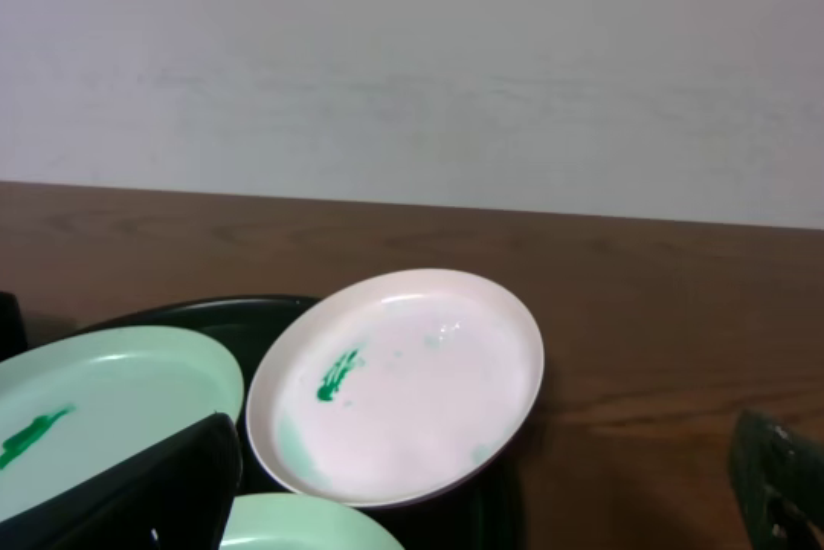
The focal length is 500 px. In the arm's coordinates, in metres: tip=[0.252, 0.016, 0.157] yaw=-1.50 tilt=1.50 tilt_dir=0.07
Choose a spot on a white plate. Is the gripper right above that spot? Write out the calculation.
White plate: pixel (395, 385)
Spot straight below the gripper: below the picture
Gap right in the picture ≈ -0.051 m
Gap up in the picture ≈ 0.174 m
Picture right, in the arm's axes = (cos(yaw), sin(yaw)) = (cos(-1.50), sin(-1.50)) = (0.071, -0.997)
Picture up, in the arm's axes = (-sin(yaw), cos(yaw)) = (0.997, 0.071)
Move = gap right · picture right + gap up · picture up = -0.051 · (0.071, -0.997) + 0.174 · (0.997, 0.071) = (0.170, 0.063) m
Goal = tip + move = (0.252, 0.016) + (0.170, 0.063) = (0.422, 0.079) m
Distance to move = √(0.170² + 0.063²) = 0.181 m
Lined up (within 0.02 m)? 0.181 ≥ 0.02, so no
